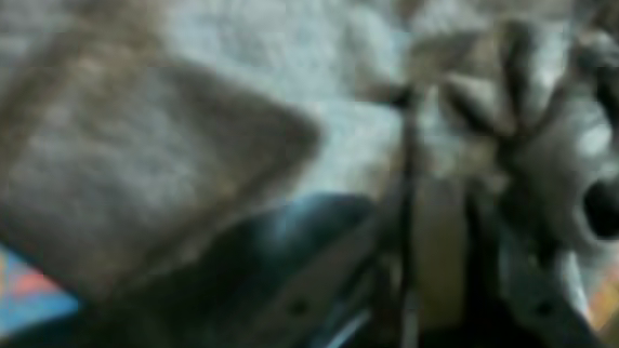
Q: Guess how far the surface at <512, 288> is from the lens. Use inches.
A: 3
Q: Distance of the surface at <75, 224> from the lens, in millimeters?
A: 134
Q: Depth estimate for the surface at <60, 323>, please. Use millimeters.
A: 139
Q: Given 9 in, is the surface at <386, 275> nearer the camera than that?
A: yes
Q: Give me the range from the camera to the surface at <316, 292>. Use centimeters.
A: 9
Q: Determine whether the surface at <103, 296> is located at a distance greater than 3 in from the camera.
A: yes
